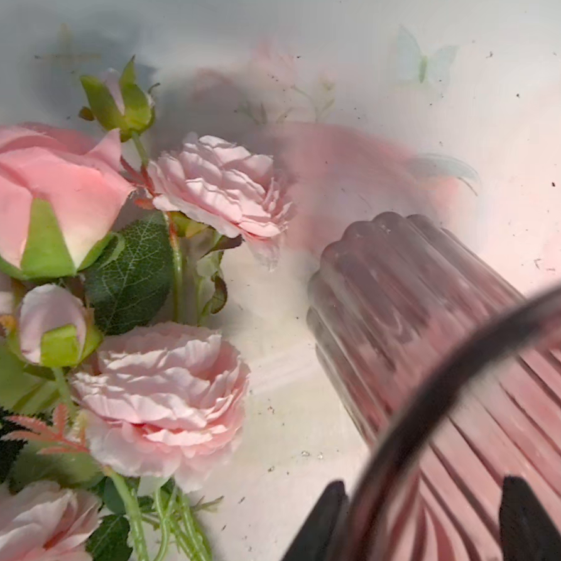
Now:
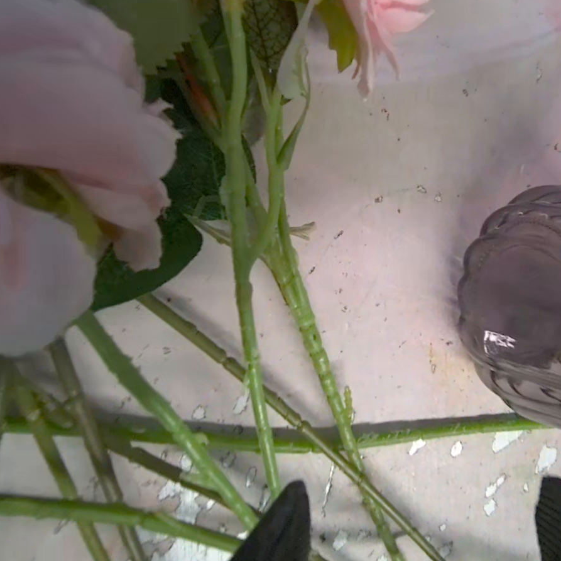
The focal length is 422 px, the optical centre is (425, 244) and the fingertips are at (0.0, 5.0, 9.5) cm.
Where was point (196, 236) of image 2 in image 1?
[127, 548]
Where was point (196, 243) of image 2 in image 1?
[128, 552]
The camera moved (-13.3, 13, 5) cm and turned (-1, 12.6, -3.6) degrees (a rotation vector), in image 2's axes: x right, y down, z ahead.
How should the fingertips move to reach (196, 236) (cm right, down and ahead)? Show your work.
Same point in image 1: (127, 548)
Lens distortion: small, but non-square pixels can throw off triangulation
Depth by eye ≈ 12.9 cm
Right of the camera = (x - centre x) × depth / focal length = (196 - 425) × 12.9 / 422 = -7.0 cm
Down from the camera = (y - centre y) × depth / focal length = (236 - 244) × 12.9 / 422 = -0.2 cm
From the fingertips = (right, down, depth) - fingertips = (-7.0, -0.2, 12.9) - (0.0, 5.0, 9.5) = (-7.0, -5.2, 3.4) cm
Between the fingers? no
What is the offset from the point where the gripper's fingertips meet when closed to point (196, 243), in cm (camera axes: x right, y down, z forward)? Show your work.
Same point in image 1: (128, 552)
Lens distortion: small, but non-square pixels can throw off triangulation
Depth by eye ≈ 12.8 cm
Right of the camera = (x - centre x) × depth / focal length = (196 - 425) × 12.8 / 422 = -6.9 cm
Down from the camera = (y - centre y) × depth / focal length = (243 - 244) × 12.8 / 422 = 0.0 cm
From the fingertips = (right, down, depth) - fingertips = (-6.9, 0.0, 12.8) - (0.0, 5.0, 9.5) = (-6.9, -5.0, 3.3) cm
Between the fingers? no
